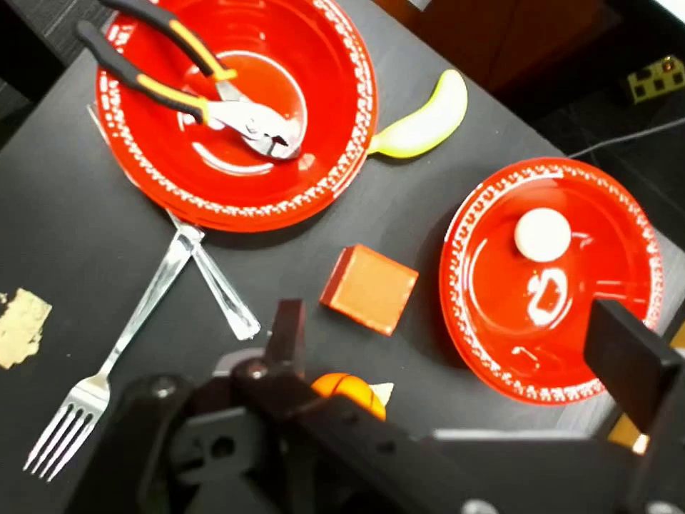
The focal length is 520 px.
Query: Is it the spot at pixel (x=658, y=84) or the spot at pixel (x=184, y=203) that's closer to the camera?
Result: spot at pixel (x=184, y=203)
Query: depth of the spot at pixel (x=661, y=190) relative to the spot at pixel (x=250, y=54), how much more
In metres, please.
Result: 1.015
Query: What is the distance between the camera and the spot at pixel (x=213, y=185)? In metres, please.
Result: 0.354
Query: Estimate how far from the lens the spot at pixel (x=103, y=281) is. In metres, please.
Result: 0.367
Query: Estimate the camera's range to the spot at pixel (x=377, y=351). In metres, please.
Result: 0.407
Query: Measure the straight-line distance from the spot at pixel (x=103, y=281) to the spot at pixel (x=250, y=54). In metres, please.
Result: 0.195
